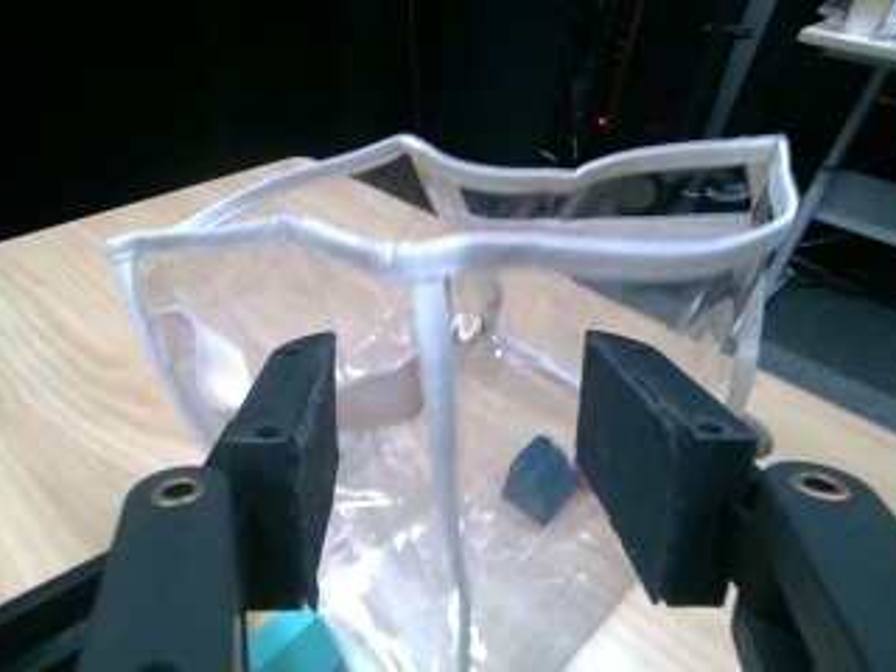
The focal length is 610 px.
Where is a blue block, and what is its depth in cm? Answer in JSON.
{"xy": [541, 483], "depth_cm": 33.7}
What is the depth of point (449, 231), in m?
0.33
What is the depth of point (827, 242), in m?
1.82
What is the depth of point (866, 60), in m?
1.17
